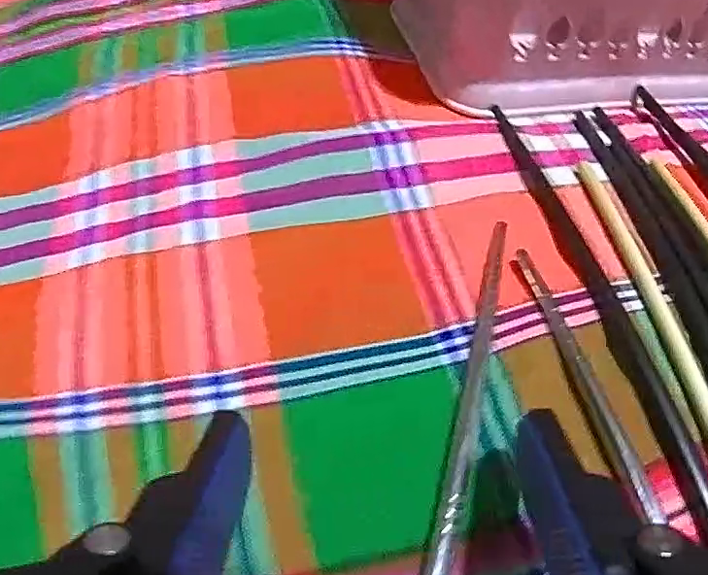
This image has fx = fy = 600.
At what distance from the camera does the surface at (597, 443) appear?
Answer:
Estimated at 134 millimeters.
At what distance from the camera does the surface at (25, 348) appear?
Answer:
Estimated at 147 millimeters.
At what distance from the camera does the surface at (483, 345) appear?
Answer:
Estimated at 151 millimeters.
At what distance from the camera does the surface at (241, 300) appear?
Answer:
Estimated at 159 millimeters.
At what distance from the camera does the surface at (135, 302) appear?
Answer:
Estimated at 157 millimeters.
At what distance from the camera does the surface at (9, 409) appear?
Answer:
Estimated at 136 millimeters.
